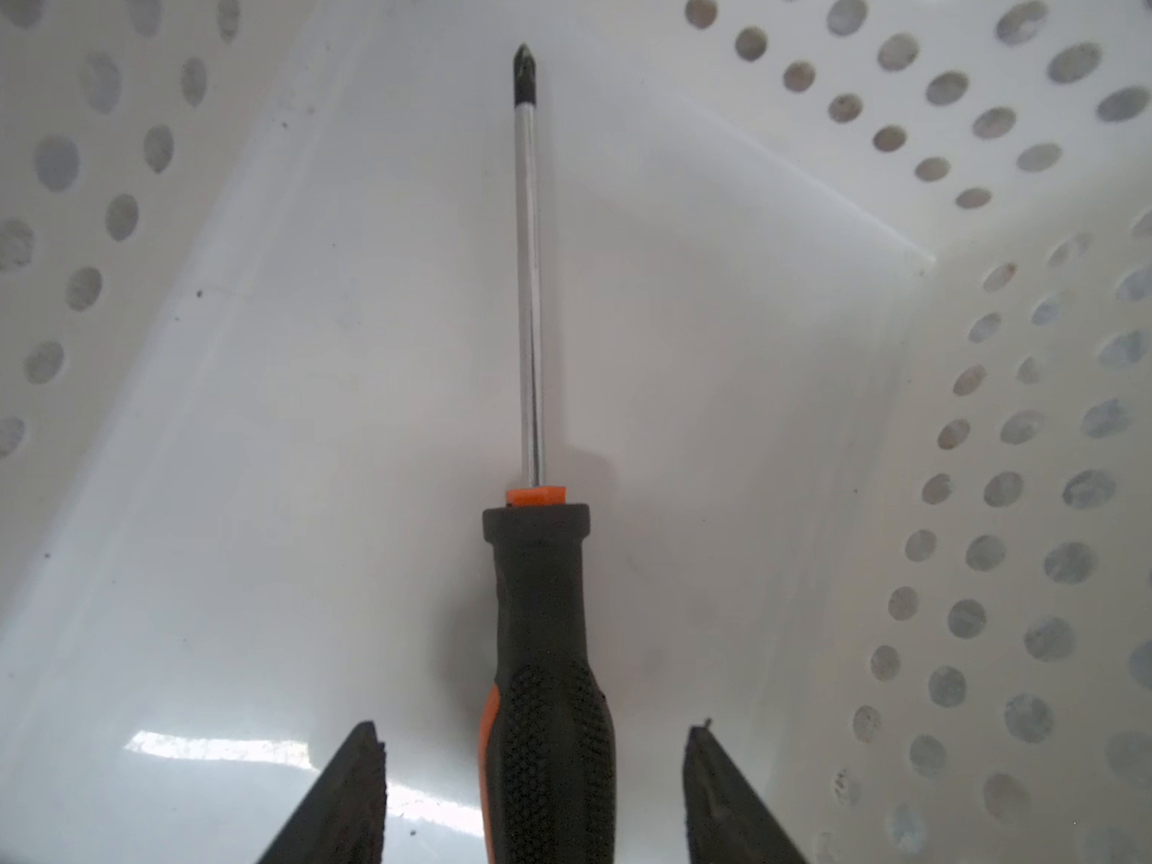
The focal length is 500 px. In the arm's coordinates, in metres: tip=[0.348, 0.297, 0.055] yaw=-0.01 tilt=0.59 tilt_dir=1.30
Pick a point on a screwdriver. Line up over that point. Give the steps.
Screwdriver: at (544, 737)
Where the gripper would land: (542, 720)
Offset right in the picture ~ 0.000 m
Offset up in the picture ~ -0.003 m
Picture right, in the arm's axes = (cos(yaw), sin(yaw)) = (cos(-0.01), sin(-0.01)) = (1.000, -0.010)
Picture up, in the arm's axes = (-sin(yaw), cos(yaw)) = (0.010, 1.000)
Move = offset right * picture right + offset up * picture up = 0.000 * (1.000, -0.010) + (-0.003) * (0.010, 1.000) = (0.000, -0.003) m
Target = tip + move = (0.348, 0.297) + (0.000, -0.003) = (0.348, 0.294) m
Distance to move = sqrt(0.000**2 + (-0.003)**2) = 0.003 m
Lined up to begin with (within 0.02 m)? 0.003 < 0.02, so yes
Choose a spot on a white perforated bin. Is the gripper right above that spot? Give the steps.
White perforated bin: at (917, 233)
Where the gripper would land: (542, 720)
Offset right in the picture ~ 0.109 m
Offset up in the picture ~ 0.114 m
Picture right, in the arm's axes = (cos(yaw), sin(yaw)) = (cos(-0.01), sin(-0.01)) = (1.000, -0.010)
Picture up, in the arm's axes = (-sin(yaw), cos(yaw)) = (0.010, 1.000)
Move = offset right * picture right + offset up * picture up = 0.109 * (1.000, -0.010) + 0.114 * (0.010, 1.000) = (0.110, 0.113) m
Target = tip + move = (0.348, 0.297) + (0.110, 0.113) = (0.458, 0.410) m
Distance to move = sqrt(0.110**2 + 0.113**2) = 0.158 m
Lined up (within 0.02 m)? 0.158 >= 0.02, so no
